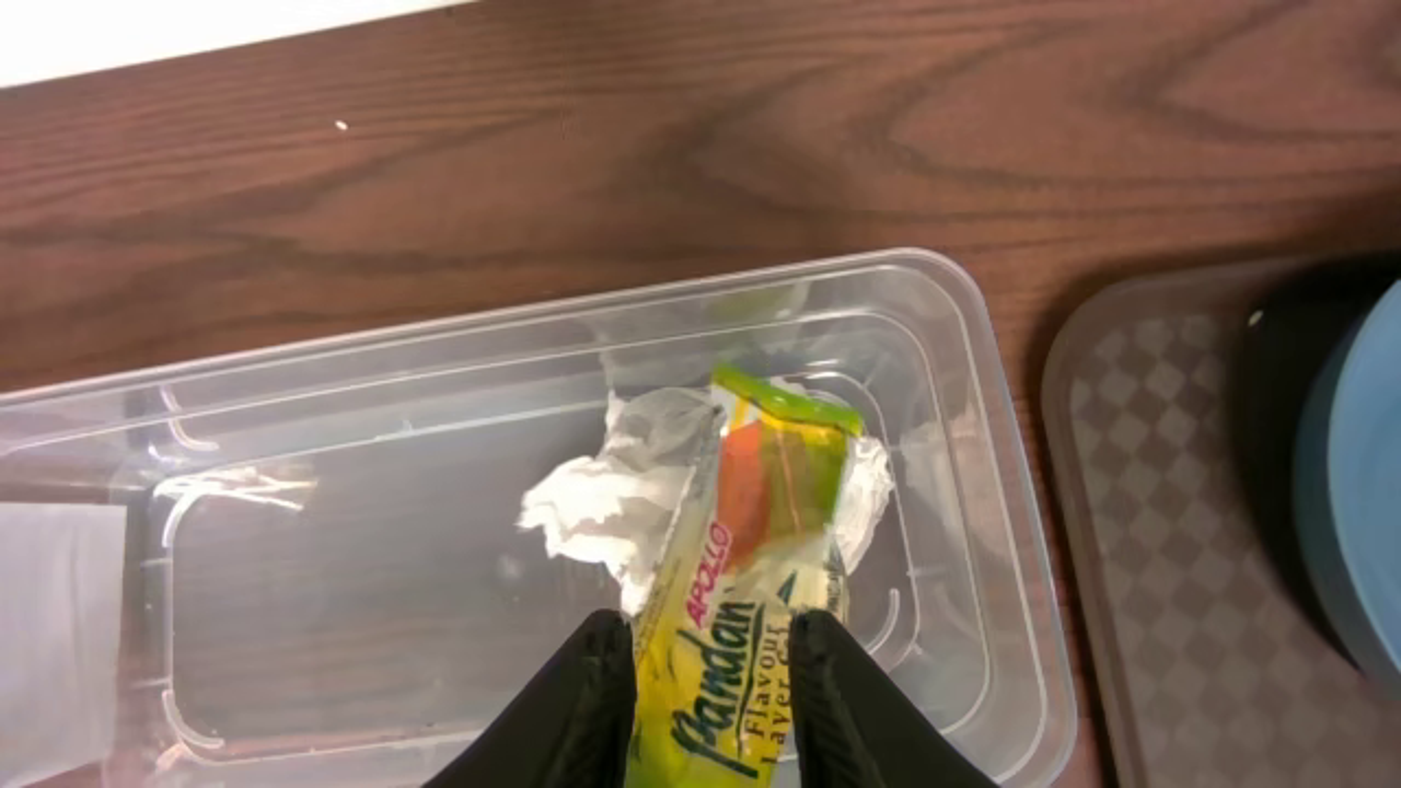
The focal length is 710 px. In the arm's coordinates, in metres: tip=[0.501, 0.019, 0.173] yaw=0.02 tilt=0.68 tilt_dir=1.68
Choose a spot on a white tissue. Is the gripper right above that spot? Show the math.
White tissue: at (600, 506)
Going straight down, the gripper lands at: (736, 588)
Offset right in the image ≈ -0.045 m
Offset up in the image ≈ 0.028 m
Image right, in the arm's axes = (cos(yaw), sin(yaw)) = (cos(0.02), sin(0.02)) = (1.000, 0.020)
Image up, in the arm's axes = (-sin(yaw), cos(yaw)) = (-0.020, 1.000)
Move = offset right * image right + offset up * image up = -0.045 * (1.000, 0.020) + 0.028 * (-0.020, 1.000) = (-0.046, 0.027) m
Target = tip + move = (0.501, 0.019) + (-0.046, 0.027) = (0.455, 0.046) m
Distance to move = sqrt((-0.046)^2 + 0.027^2) = 0.053 m
Lined up (within 0.02 m)? 0.053 >= 0.02, so no
